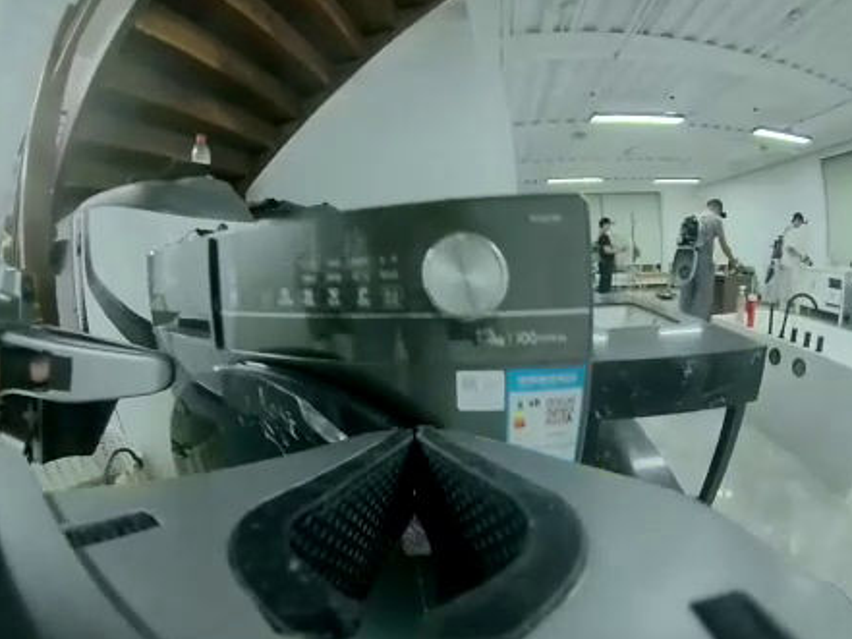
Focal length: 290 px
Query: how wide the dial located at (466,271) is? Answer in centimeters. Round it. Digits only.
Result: 7
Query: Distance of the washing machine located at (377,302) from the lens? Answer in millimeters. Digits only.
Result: 250
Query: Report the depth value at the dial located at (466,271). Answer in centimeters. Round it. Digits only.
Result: 22
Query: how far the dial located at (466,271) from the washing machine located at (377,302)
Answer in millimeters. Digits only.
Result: 82
